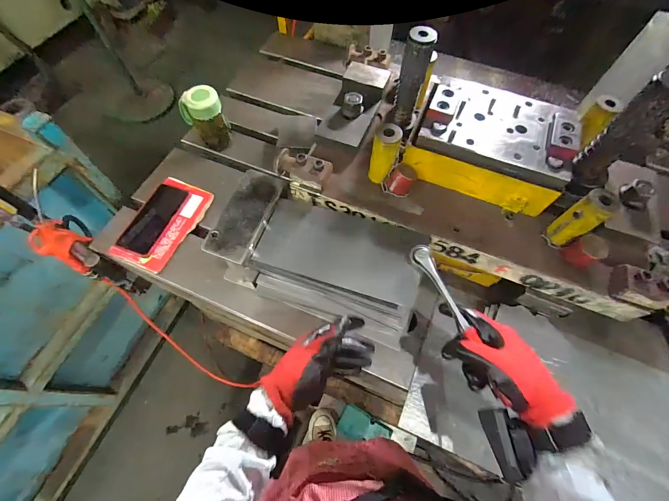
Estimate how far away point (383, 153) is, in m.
0.471
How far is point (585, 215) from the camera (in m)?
0.428
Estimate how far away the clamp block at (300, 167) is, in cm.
51.4
